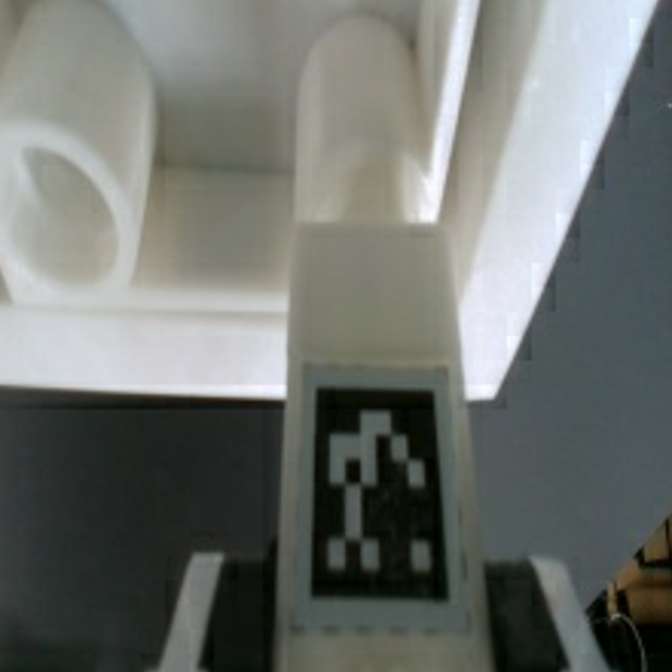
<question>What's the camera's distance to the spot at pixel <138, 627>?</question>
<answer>About 319 mm.</answer>
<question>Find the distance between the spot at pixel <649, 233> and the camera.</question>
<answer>About 167 mm.</answer>
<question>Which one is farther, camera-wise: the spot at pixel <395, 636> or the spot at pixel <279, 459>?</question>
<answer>The spot at pixel <279, 459>.</answer>
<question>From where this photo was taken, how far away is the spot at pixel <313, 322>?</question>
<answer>About 93 mm.</answer>
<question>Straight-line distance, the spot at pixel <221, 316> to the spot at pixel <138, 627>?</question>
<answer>About 238 mm.</answer>
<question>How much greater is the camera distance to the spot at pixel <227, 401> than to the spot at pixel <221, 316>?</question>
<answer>About 72 mm.</answer>
